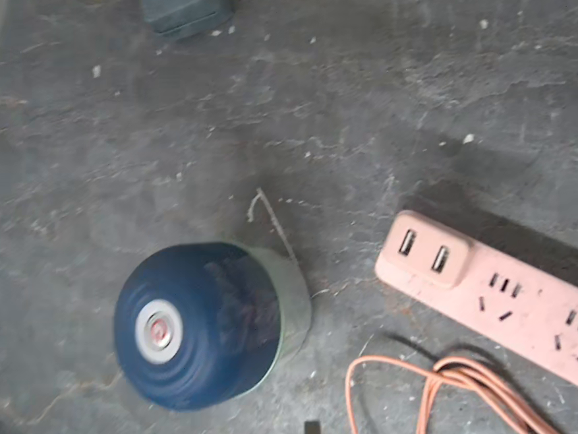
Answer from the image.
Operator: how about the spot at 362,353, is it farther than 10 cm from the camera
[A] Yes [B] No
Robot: A
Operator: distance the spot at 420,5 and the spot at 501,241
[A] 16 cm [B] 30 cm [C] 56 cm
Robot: A
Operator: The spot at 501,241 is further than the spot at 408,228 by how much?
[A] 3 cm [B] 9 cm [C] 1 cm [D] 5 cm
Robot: D
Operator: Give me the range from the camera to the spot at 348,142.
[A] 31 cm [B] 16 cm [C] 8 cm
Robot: A
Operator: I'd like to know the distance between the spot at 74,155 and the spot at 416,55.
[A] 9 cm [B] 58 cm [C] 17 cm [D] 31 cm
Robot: D
